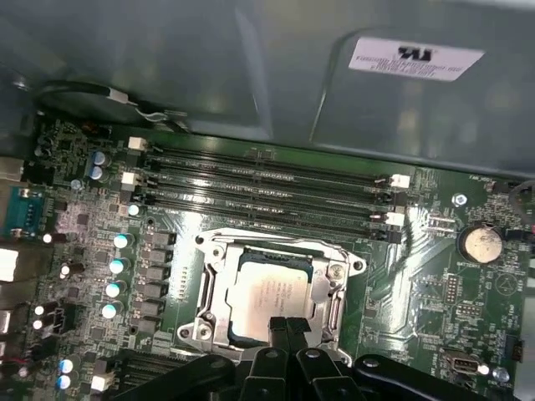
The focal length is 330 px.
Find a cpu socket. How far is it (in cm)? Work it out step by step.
Pixel: (261, 277)
Endpoints: (201, 287), (342, 310)
Span in the image = √((342 − 201)² + (310 − 287)²) = 143 px
Real span ≈ 8.3 cm
Distance = focal length × real span / span in the image = 330 × 8.3 / 143 = 19.2 cm
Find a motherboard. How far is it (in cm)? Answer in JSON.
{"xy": [404, 258], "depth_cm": 19.5}
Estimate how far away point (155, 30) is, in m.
0.100
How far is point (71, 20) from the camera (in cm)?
10.2
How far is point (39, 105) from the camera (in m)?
0.166
